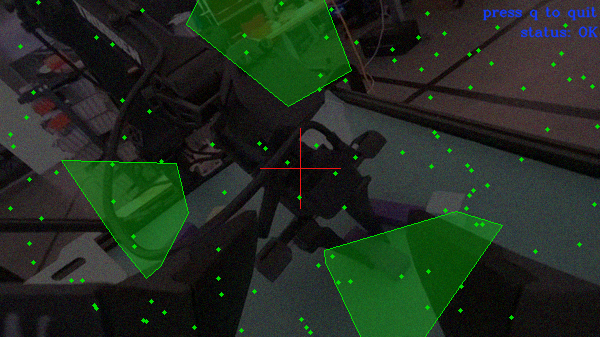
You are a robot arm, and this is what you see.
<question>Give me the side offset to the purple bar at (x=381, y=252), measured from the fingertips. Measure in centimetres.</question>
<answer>Something like 7.1 centimetres right.</answer>
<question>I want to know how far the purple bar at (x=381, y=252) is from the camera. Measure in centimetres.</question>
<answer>It's about 30.9 centimetres away.</answer>
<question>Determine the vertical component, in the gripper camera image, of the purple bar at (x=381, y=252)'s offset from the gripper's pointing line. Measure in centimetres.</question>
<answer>A correction of 13.2 centimetres down.</answer>
